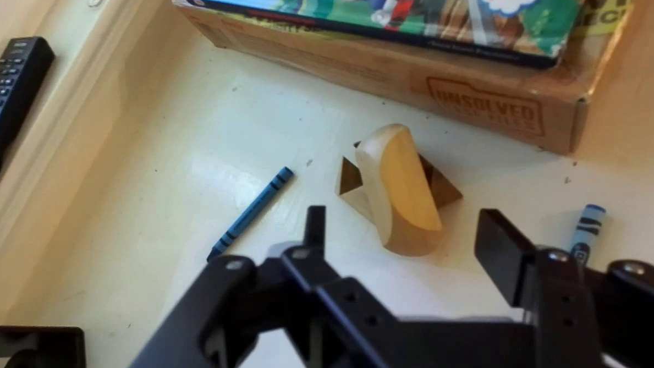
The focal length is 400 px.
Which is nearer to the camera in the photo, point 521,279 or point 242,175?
point 521,279

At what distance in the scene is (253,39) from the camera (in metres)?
0.29

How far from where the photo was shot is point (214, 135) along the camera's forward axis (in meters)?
0.32

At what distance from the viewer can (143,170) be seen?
349 mm

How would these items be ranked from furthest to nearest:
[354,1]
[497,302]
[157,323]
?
1. [157,323]
2. [354,1]
3. [497,302]

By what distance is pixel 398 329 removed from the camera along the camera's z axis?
83 mm

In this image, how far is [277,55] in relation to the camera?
290 millimetres

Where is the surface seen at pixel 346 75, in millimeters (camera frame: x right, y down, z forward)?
(12, -68, 253)

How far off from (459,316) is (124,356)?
23.8 centimetres

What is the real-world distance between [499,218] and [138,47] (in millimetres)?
367

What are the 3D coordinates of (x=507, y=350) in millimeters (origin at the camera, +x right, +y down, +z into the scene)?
(39, 36, 86)

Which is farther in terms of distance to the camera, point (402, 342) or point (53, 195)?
point (53, 195)

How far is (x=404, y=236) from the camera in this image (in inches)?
7.84

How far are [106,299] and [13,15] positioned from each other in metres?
0.26

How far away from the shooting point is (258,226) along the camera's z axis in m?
0.28

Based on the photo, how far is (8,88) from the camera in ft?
1.00

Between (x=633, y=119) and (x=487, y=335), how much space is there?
0.552 feet

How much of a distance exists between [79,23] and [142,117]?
3.47 inches

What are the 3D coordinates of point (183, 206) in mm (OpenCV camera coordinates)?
(-111, 17, 314)

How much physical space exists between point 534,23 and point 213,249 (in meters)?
0.23

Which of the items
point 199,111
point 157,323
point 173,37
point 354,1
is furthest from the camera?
point 173,37

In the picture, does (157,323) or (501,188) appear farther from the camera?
(157,323)

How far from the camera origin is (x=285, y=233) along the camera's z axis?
0.866 ft
